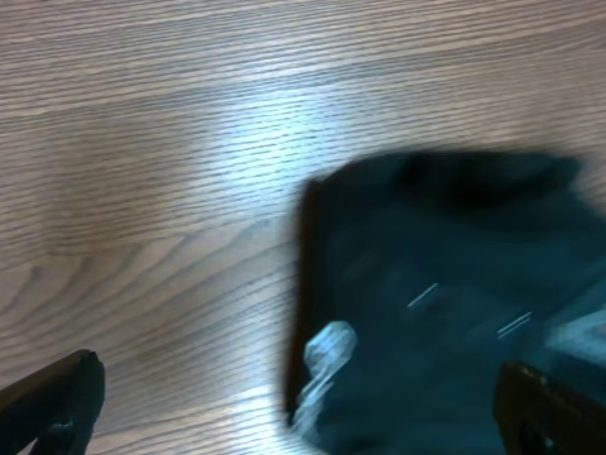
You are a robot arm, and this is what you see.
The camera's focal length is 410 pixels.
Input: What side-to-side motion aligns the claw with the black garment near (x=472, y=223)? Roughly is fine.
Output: right by 5 inches
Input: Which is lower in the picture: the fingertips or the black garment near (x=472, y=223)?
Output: the fingertips
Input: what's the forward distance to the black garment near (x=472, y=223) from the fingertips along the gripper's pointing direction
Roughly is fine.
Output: 8 inches
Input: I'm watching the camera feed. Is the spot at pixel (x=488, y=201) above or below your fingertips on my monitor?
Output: above
